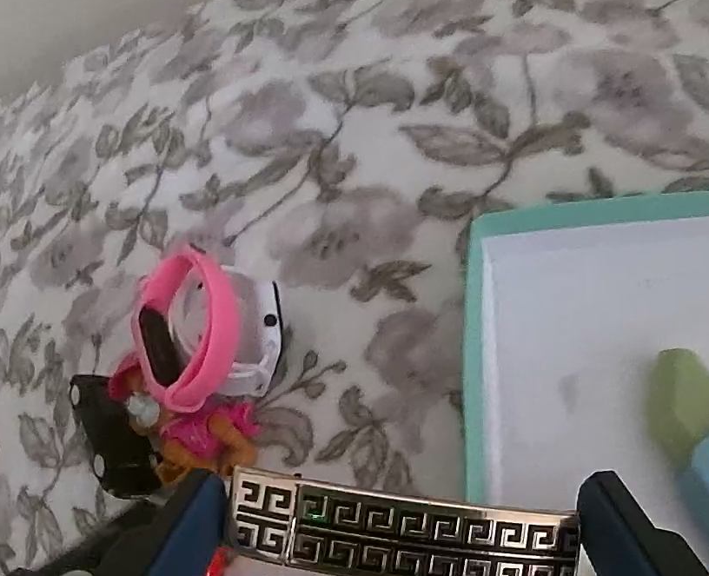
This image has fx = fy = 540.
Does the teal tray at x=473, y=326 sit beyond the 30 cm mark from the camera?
no
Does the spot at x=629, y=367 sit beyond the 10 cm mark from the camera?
yes
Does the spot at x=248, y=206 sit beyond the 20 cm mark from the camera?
yes
